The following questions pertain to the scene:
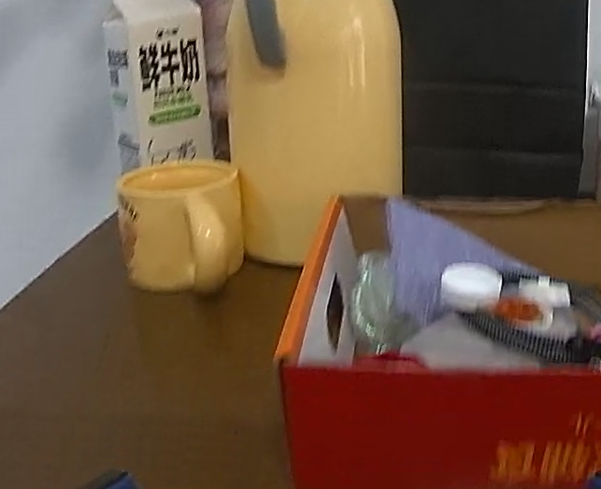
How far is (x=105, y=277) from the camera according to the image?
1.827ft

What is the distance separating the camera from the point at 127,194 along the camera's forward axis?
1.659 feet

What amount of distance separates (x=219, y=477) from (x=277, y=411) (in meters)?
0.06

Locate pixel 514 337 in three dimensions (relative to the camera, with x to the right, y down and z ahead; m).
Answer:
(0.101, 0.043, 0.317)

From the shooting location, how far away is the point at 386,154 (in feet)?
1.81

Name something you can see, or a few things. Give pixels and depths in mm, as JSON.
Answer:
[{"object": "table", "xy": [143, 429], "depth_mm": 356}]

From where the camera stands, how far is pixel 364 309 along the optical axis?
39.7 cm

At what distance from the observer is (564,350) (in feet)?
1.01

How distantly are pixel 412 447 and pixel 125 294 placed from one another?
0.31 m

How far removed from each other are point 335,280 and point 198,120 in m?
0.30

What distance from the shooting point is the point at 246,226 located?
56.3cm

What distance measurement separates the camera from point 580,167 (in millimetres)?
655

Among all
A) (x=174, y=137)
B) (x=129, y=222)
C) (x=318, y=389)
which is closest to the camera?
(x=318, y=389)

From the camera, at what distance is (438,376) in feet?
0.86

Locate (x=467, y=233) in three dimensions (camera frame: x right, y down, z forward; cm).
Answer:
(11.6, -0.9, 47.6)

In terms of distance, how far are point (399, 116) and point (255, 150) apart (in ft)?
0.40

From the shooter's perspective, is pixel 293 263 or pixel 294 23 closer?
pixel 294 23

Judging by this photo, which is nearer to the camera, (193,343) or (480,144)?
(193,343)
